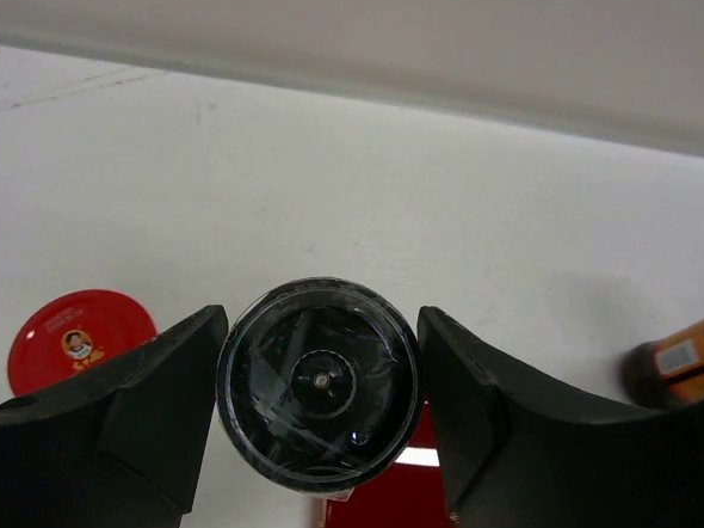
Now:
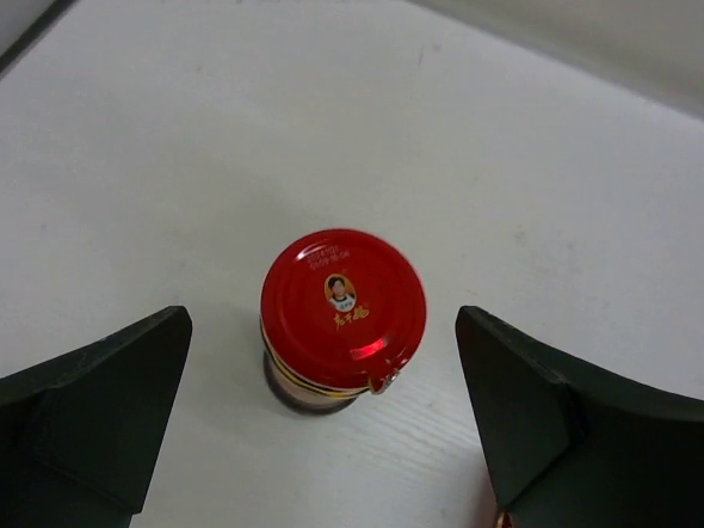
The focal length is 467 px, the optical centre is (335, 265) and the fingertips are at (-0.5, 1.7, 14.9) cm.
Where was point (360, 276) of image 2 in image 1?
[95, 325]
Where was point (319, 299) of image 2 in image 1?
[58, 354]
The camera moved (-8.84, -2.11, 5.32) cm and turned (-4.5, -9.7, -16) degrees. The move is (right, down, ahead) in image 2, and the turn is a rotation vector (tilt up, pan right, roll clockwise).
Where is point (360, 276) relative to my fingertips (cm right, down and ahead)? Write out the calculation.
In image 1: (95, 325)
Lens distortion: small
Without the rotation = (95, 325) rotated by (4.5, 9.7, 16) degrees = (186, 233)
Disparity in x = 186 - 360 = -174 px
Pixels from centre = 186 - 335 = -149 px
Depth = (focal length · move right - pixels from centre · move ahead) / disparity = (467 · (-8.84) - (-149) · 5.32) / (-174) = (-4128.28 - (-792.68)) / (-174) = -3335.6 / (-174) = 19.2 cm
Right of the camera = (x - centre x) · depth / focal length = (360 - 335) · 19.2 / 467 = 1.0 cm
Down from the camera = (y - centre y) · depth / focal length = (276 - 265) · 19.2 / 467 = 0.5 cm
From the fingertips = (right, down, depth) - fingertips = (1.0, 0.5, 19.2) - (-0.5, 1.7, 14.9) = (1.5, -1.2, 4.3) cm
Is that point where the fingertips would close? no
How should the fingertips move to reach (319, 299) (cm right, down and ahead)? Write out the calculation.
In image 1: (58, 354)
Lens distortion: small
Without the rotation = (58, 354) rotated by (4.5, 9.7, 16) degrees = (149, 249)
Disparity in x = 149 - 319 = -170 px
Pixels from centre = 149 - 335 = -186 px
Depth = (focal length · move right - pixels from centre · move ahead) / disparity = (467 · (-8.84) - (-186) · 5.32) / (-170) = (-4128.28 - (-989.52)) / (-170) = -3138.76 / (-170) = 18.5 cm
Right of the camera = (x - centre x) · depth / focal length = (319 - 335) · 18.5 / 467 = -0.6 cm
Down from the camera = (y - centre y) · depth / focal length = (299 - 265) · 18.5 / 467 = 1.3 cm
From the fingertips = (right, down, depth) - fingertips = (-0.6, 1.3, 18.5) - (-0.5, 1.7, 14.9) = (-0.1, -0.4, 3.6) cm
Is that point where the fingertips would close? no
